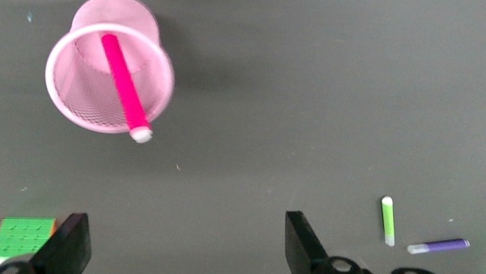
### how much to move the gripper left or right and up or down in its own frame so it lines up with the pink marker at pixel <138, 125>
You'd move 4.4 centimeters to the left and 4.0 centimeters up.

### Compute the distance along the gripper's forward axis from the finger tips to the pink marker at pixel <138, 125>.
9.8 centimeters from the fingertips.

